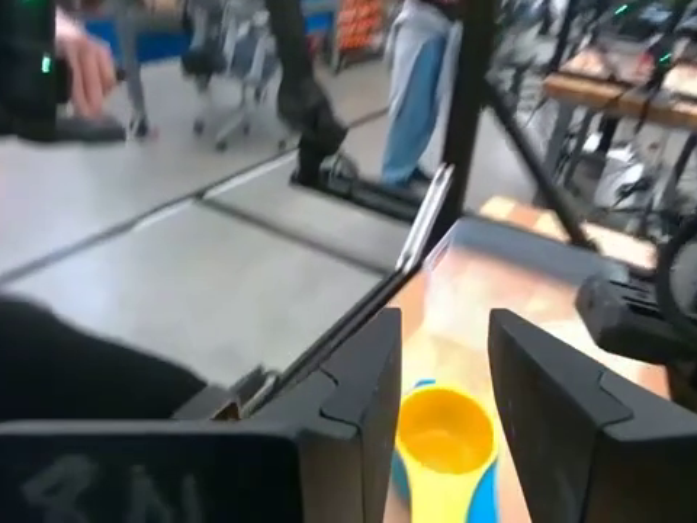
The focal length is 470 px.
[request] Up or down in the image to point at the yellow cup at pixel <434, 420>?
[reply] down
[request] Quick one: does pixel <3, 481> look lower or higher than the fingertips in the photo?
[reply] lower
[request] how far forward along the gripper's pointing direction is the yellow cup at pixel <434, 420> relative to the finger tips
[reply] 21.6 centimetres
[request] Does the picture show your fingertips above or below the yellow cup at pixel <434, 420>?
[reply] above
